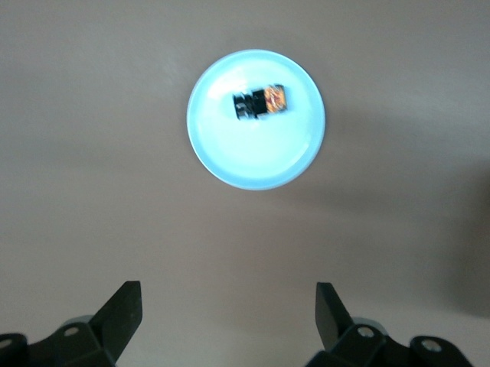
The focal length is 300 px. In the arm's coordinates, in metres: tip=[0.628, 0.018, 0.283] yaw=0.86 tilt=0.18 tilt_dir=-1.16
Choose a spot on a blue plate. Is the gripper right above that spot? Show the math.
Blue plate: at (253, 154)
Going straight down, the gripper lands at: (254, 182)
Offset right in the image ~ -0.003 m
Offset up in the image ~ 0.040 m
Image right, in the arm's axes = (cos(yaw), sin(yaw)) = (cos(0.86), sin(0.86)) = (0.652, 0.758)
Image up, in the arm's axes = (-sin(yaw), cos(yaw)) = (-0.758, 0.652)
Move = offset right * image right + offset up * image up = -0.003 * (0.652, 0.758) + 0.040 * (-0.758, 0.652) = (-0.032, 0.024) m
Goal = tip + move = (0.628, 0.018) + (-0.032, 0.024) = (0.596, 0.042) m
Distance to move = sqrt((-0.032)**2 + 0.024**2) = 0.040 m
Lined up (within 0.02 m)? 0.040 >= 0.02, so no
